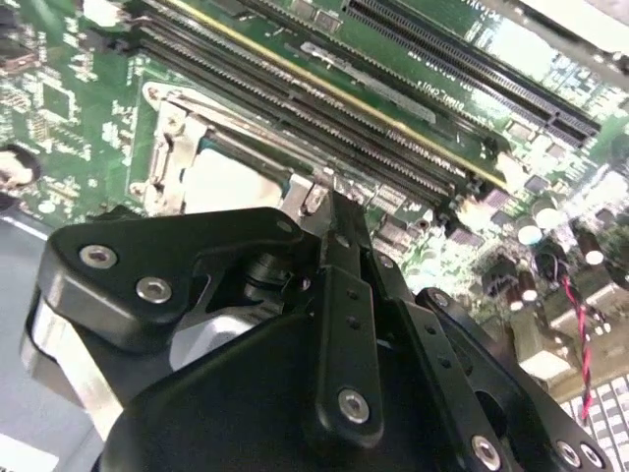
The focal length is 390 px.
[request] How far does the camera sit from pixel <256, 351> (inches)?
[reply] That's 2.9 inches.
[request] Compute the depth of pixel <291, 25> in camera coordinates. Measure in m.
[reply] I'd say 0.131 meters.
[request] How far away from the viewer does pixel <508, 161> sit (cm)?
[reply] Roughly 12.7 centimeters.
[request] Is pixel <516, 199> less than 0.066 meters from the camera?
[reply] no
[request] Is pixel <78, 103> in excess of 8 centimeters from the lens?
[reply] yes
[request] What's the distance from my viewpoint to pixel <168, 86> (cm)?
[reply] Estimated at 15.9 centimeters.
